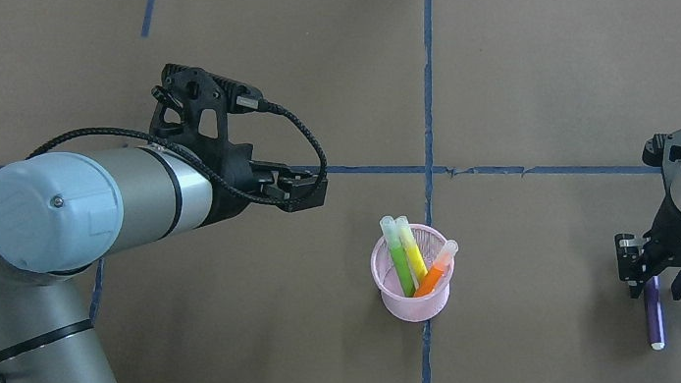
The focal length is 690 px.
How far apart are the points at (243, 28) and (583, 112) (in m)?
0.493
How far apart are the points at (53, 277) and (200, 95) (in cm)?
17.9
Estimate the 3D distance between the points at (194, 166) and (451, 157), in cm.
41.4
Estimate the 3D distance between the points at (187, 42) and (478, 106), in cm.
41.8
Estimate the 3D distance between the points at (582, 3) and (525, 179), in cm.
29.5
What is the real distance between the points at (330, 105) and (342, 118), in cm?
2.6
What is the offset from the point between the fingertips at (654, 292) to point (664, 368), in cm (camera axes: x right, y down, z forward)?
0.6, 8.9, -2.2
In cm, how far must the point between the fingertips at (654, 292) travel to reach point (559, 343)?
13.2
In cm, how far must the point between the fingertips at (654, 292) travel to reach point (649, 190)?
14.2
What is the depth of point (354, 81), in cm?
94.4
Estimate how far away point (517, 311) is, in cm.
82.8
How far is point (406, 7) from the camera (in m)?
0.986
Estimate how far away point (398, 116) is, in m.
0.930
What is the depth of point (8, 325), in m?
0.498
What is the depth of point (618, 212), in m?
0.882
